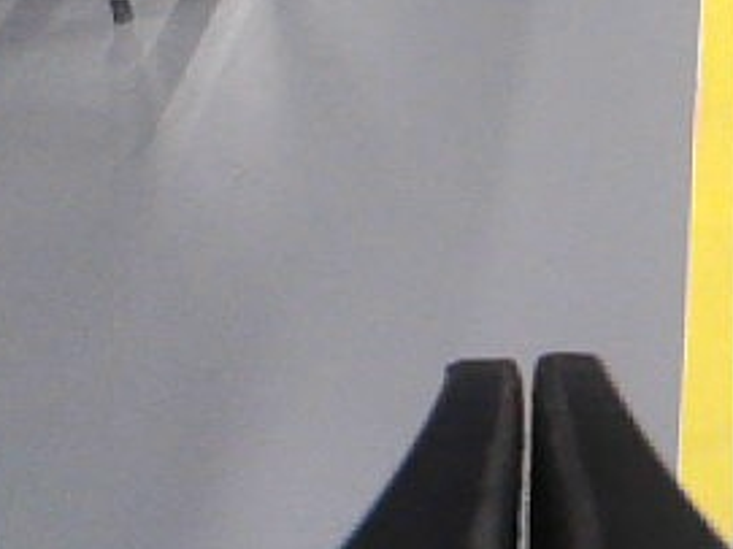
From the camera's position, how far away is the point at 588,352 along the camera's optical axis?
139.6 centimetres

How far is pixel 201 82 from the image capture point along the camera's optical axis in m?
1.756

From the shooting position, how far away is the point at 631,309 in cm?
143.0

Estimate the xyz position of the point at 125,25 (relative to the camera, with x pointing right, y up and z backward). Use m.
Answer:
(-0.328, 0.342, -1.856)

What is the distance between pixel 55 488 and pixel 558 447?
1.309 m

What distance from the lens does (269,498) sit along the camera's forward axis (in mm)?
1321

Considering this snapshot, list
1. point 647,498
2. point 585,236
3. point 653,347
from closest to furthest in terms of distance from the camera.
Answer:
point 647,498 → point 653,347 → point 585,236

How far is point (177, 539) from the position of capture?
1.304 meters

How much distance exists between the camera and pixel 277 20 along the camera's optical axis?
1830 mm

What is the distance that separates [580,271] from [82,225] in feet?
1.891

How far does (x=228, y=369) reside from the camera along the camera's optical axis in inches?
56.39

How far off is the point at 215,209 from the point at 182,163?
0.095 metres

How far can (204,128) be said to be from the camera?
1694 millimetres

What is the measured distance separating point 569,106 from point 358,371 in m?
0.473

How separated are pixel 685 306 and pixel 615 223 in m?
0.143

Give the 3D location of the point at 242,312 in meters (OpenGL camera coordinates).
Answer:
(-0.132, -0.039, -1.484)

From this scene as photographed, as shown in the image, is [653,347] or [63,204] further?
[63,204]

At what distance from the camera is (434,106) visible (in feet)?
5.510

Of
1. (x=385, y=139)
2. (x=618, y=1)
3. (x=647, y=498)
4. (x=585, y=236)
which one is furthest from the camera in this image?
(x=618, y=1)

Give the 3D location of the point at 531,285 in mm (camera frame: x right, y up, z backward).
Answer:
(180, -13, -1467)

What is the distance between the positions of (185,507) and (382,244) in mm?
370

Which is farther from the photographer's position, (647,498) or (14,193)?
(14,193)

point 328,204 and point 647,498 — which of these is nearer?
point 647,498
